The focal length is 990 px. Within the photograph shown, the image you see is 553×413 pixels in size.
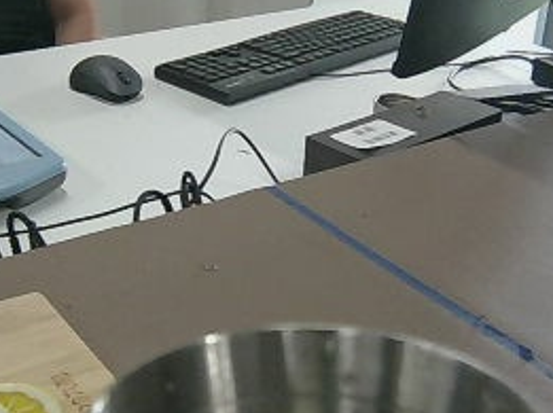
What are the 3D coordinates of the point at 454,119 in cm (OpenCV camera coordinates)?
(18.6, -9.2, 104.7)

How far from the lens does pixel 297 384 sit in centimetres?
14.1

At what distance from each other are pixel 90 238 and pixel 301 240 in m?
0.15

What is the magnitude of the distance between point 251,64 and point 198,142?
24.4 cm

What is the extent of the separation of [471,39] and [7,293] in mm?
602

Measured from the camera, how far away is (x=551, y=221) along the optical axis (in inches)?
30.33

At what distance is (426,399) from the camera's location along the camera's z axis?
13.9 cm

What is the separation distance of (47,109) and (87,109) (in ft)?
0.16

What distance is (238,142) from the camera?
1125mm

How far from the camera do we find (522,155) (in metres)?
0.88

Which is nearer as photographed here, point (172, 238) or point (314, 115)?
point (172, 238)

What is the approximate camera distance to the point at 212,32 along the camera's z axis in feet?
4.88

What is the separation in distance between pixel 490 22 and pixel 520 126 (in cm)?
17.0

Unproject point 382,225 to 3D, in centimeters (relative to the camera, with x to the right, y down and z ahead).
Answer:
(7.9, 1.4, 74.4)

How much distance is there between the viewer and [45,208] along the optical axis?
948 mm

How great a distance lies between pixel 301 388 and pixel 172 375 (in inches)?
0.83

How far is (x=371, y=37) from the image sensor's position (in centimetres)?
146.2

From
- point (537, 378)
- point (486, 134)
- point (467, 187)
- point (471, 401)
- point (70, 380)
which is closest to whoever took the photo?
point (471, 401)

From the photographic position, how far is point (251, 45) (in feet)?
4.56

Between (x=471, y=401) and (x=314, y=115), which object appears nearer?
(x=471, y=401)

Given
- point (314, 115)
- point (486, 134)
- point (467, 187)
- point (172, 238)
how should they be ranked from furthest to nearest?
1. point (314, 115)
2. point (486, 134)
3. point (467, 187)
4. point (172, 238)

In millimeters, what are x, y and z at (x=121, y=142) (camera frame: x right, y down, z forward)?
(-175, -72, 1103)

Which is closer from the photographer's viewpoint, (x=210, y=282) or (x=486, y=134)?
(x=210, y=282)
